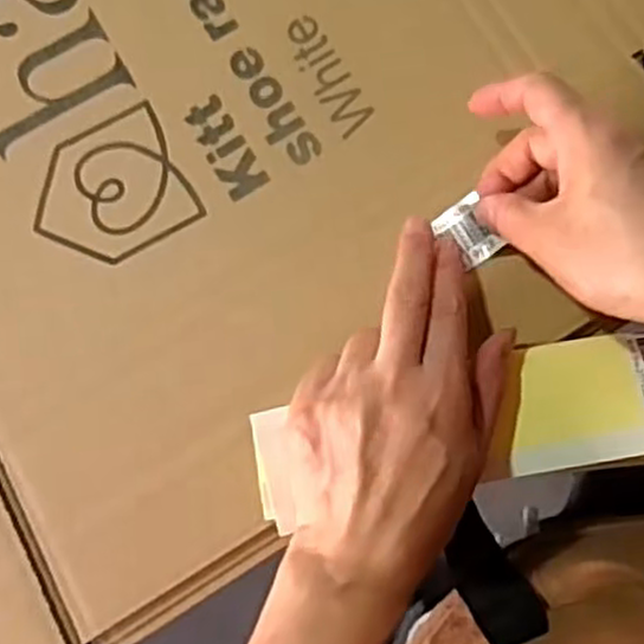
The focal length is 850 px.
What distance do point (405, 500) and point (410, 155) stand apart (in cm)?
17.0

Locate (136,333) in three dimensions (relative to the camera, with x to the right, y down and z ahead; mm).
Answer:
(-85, 3, 432)

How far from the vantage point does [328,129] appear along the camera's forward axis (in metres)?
0.431

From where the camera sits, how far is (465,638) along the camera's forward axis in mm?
443

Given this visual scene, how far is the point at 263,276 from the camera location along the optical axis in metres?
0.429

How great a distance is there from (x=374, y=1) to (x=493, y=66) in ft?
0.238

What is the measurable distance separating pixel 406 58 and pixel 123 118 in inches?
5.80

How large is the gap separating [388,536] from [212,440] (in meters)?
0.105

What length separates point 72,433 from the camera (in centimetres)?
43.0

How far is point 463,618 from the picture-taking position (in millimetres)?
457

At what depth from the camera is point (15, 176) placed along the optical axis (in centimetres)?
45.4

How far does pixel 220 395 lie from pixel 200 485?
4.1cm

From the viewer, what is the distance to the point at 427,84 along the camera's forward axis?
1.399 ft

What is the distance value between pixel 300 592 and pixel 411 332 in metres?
0.112

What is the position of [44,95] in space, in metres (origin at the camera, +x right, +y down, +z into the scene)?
(-0.140, -0.119, 0.462)

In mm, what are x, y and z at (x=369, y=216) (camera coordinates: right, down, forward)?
(25, -54, 425)

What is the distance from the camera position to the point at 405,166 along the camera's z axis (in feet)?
1.390

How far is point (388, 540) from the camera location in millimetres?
357
